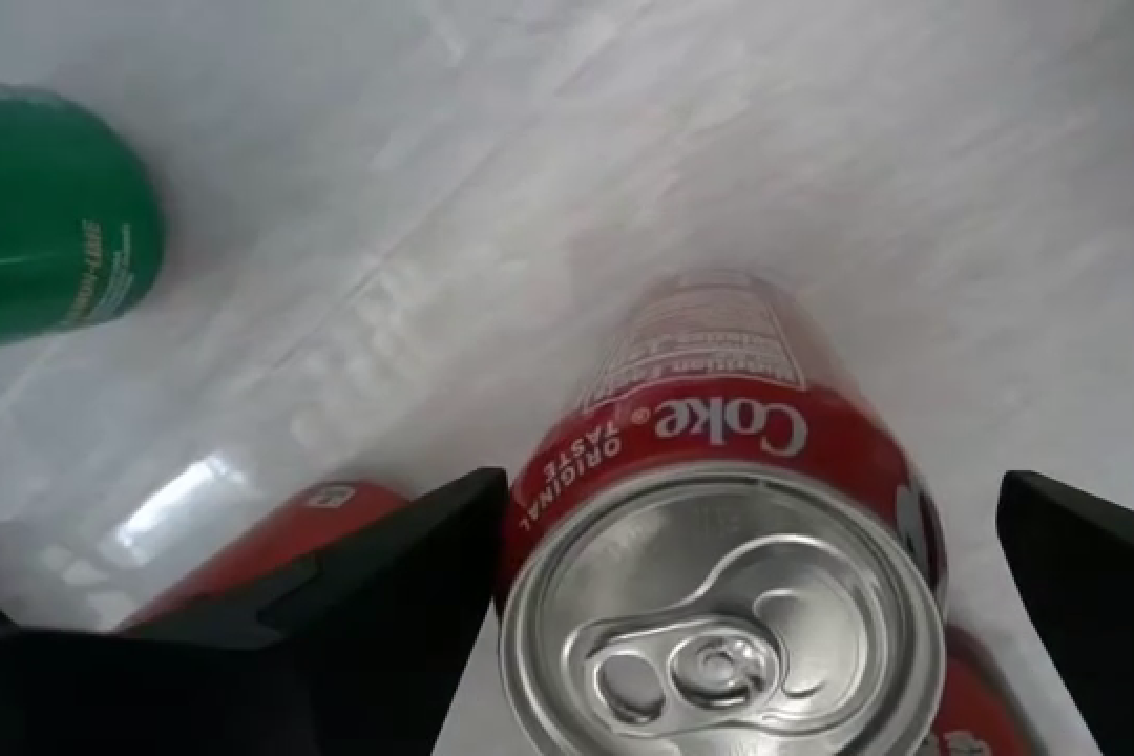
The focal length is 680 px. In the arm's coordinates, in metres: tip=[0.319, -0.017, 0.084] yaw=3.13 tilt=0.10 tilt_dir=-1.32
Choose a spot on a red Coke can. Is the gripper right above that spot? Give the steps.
Red Coke can: at (715, 610)
Going straight down, the gripper lands at: (730, 503)
Gap right in the image ~ -0.003 m
Gap up in the image ~ -0.002 m
Image right, in the arm's axes = (cos(yaw), sin(yaw)) = (cos(3.13), sin(3.13)) = (-1.000, 0.012)
Image up, in the arm's axes = (-sin(yaw), cos(yaw)) = (-0.012, -1.000)
Move = gap right * image right + gap up * image up = -0.003 * (-1.000, 0.012) + (-0.002) * (-0.012, -1.000) = (0.003, 0.002) m
New position = tip + move = (0.319, -0.017) + (0.003, 0.002) = (0.322, -0.015) m
Distance to move = sqrt(0.003**2 + 0.002**2) = 0.004 m
Lined up (within 0.02 m)? 0.004 < 0.02, so yes
